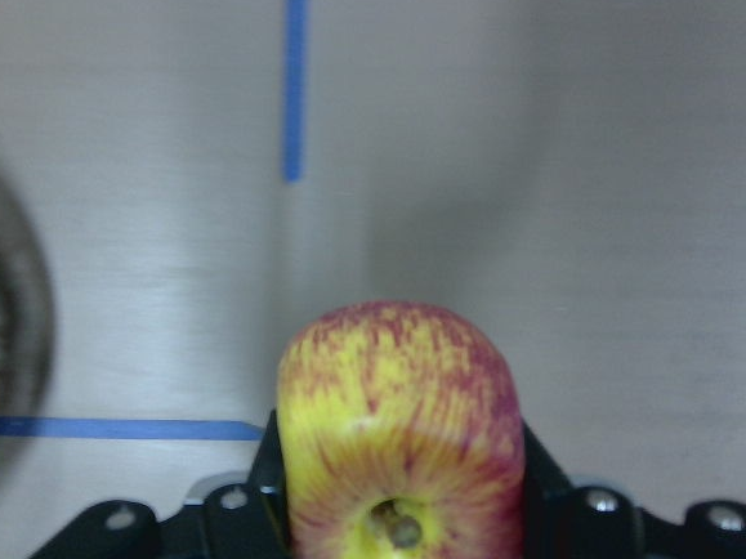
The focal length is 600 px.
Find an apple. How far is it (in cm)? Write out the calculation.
Location: (401, 423)
Edge pixels: (278, 429), (522, 429)
Size in pixels = 522 - 278 = 244 px
Actual size ≈ 5.1 cm
Depth = focal length · actual size / size in pixels = 600 · 5.1 / 244 = 12.5 cm
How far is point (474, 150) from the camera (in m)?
0.28
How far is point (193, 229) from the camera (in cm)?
28.3
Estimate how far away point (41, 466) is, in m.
0.30
